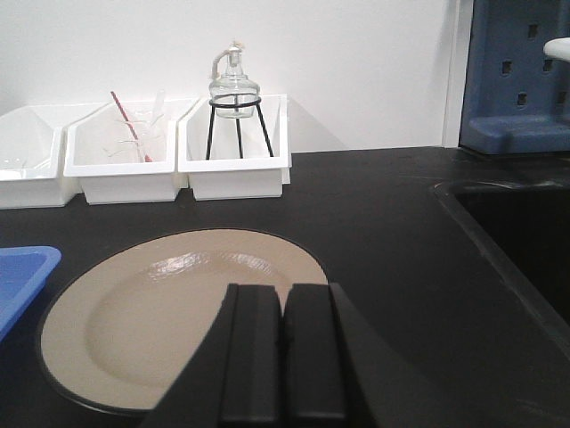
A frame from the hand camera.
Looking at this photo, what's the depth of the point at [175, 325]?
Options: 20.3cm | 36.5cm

36.5cm

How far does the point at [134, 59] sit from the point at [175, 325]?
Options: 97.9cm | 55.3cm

55.3cm

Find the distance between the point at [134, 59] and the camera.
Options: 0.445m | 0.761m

0.761m

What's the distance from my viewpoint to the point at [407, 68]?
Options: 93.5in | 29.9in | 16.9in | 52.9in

29.9in

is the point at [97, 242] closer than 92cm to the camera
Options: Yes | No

Yes

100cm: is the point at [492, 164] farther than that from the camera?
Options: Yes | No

No

